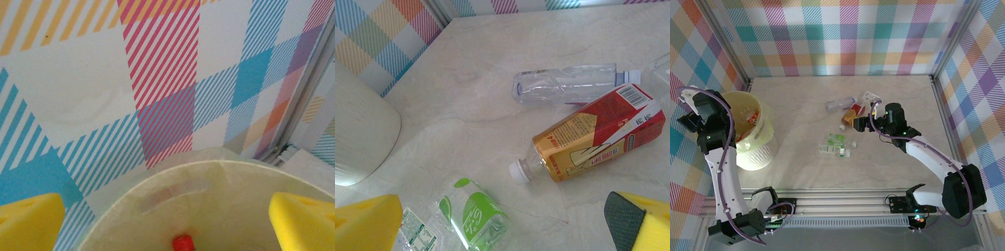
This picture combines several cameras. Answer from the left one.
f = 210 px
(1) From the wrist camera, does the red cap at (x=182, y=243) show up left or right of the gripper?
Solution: Right
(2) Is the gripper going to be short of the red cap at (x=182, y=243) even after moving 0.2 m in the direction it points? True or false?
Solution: False
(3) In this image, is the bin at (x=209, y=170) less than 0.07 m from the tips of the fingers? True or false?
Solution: False
